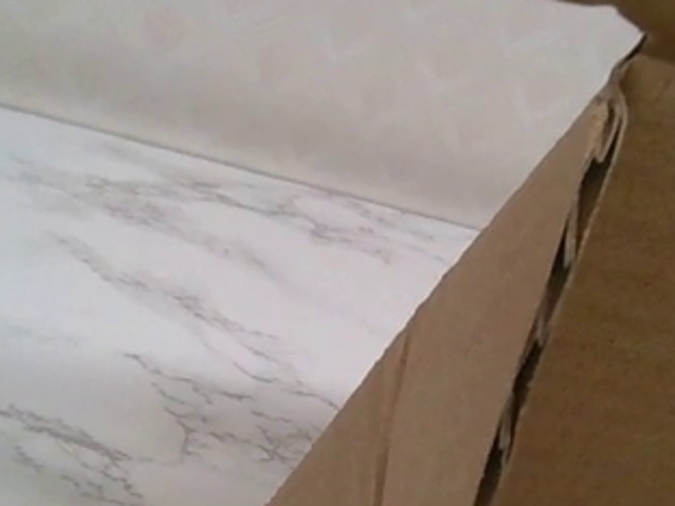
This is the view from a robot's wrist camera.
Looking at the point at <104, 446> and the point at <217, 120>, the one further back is the point at <217, 120>.
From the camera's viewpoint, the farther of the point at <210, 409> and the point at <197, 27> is the point at <197, 27>.
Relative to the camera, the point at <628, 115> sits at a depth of 7.7 centimeters.
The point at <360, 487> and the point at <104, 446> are 19.6 centimeters apart.
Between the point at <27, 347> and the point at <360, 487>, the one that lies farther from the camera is the point at <27, 347>.
